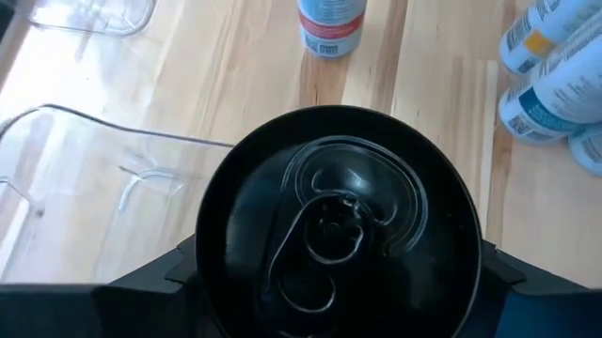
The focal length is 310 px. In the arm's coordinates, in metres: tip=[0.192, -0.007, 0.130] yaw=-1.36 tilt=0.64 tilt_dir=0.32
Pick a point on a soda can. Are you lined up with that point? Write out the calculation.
Soda can: at (336, 221)
Going straight down, the gripper lands at: (331, 224)
Error right in the image ≈ 0.001 m
Error up in the image ≈ -0.004 m
Image right, in the arm's axes = (cos(yaw), sin(yaw)) = (cos(-1.36), sin(-1.36)) = (0.209, -0.978)
Image up, in the arm's axes = (-sin(yaw), cos(yaw)) = (0.978, 0.209)
Move = error right × image right + error up × image up = 0.001 × (0.209, -0.978) + (-0.004) × (0.978, 0.209) = (-0.004, -0.002) m
Target = tip + move = (0.192, -0.007) + (-0.004, -0.002) = (0.188, -0.009) m
Length of the move = √((-0.004)² + (-0.002)²) = 0.004 m
Lined up (within 0.02 m)? 0.004 < 0.02, so yes
